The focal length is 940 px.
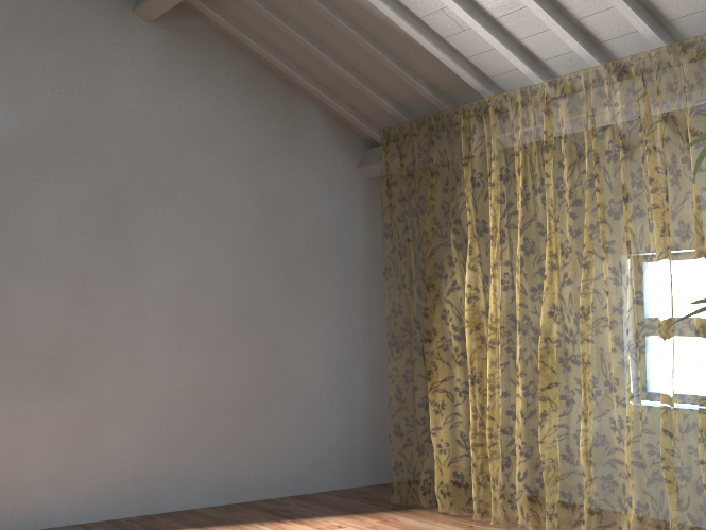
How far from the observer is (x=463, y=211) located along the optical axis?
54.3 ft

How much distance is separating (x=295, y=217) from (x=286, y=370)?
43.1 inches

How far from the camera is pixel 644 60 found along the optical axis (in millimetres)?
12972

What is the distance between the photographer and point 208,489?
6272mm

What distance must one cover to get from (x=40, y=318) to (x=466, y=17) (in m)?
3.07

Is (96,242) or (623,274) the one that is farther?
(623,274)

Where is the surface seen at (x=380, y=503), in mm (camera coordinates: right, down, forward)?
(185, 1592, 6291)

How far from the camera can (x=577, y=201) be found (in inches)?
571

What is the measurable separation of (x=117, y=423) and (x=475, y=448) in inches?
738

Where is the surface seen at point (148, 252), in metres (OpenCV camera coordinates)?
(-1.33, -0.08, 6.12)

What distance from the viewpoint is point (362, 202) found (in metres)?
7.14

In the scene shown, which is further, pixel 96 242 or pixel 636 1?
pixel 96 242

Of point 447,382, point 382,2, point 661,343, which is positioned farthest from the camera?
point 661,343

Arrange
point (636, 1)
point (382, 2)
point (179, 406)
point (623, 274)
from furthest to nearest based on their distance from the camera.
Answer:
point (623, 274) > point (179, 406) > point (382, 2) > point (636, 1)

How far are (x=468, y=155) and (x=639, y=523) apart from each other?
13738 millimetres

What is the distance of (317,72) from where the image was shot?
257 inches

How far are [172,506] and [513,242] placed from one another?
33.0 ft

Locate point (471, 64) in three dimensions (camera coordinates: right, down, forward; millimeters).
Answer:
(727, -1226, 5731)

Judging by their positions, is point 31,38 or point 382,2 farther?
point 31,38

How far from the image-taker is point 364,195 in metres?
7.16

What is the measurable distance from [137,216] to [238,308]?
0.94m

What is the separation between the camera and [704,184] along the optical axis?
12590 millimetres

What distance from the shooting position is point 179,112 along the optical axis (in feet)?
20.7
